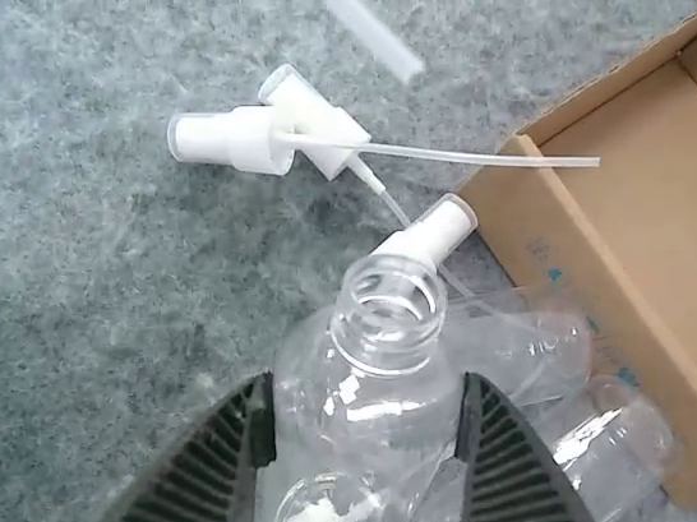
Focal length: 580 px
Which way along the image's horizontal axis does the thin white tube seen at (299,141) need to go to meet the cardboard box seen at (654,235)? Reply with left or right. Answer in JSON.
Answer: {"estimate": "right"}
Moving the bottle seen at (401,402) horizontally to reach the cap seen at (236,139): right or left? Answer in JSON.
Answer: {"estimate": "left"}
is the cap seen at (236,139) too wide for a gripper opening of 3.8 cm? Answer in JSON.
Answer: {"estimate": false}
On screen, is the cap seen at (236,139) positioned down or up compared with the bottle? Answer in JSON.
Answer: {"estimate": "up"}
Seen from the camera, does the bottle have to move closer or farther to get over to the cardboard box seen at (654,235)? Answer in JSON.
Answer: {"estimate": "farther"}
